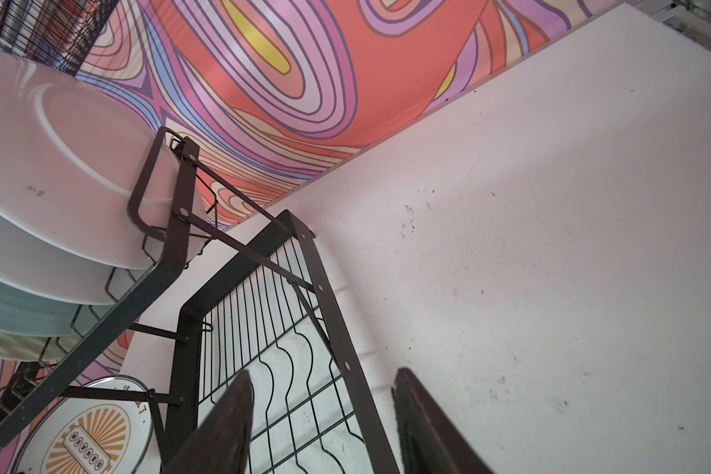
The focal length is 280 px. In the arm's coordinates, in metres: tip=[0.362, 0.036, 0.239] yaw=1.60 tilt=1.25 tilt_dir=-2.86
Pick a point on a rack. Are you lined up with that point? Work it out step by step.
Rack: at (270, 296)
Where the gripper would land if it went straight down: (475, 437)
Error right in the picture ≈ -0.242 m
Error up in the picture ≈ 0.186 m
Picture right, in the arm's axes = (cos(yaw), sin(yaw)) = (cos(1.60), sin(1.60)) = (-0.029, 1.000)
Picture up, in the arm's axes = (-sin(yaw), cos(yaw)) = (-1.000, -0.029)
Move = error right * picture right + error up * picture up = -0.242 * (-0.029, 1.000) + 0.186 * (-1.000, -0.029) = (-0.179, -0.247) m
Goal = tip + move = (0.362, 0.036) + (-0.179, -0.247) = (0.183, -0.211) m
Length of the move = sqrt((-0.179)^2 + (-0.247)^2) = 0.305 m
Lined up (within 0.02 m)? 0.305 >= 0.02, so no
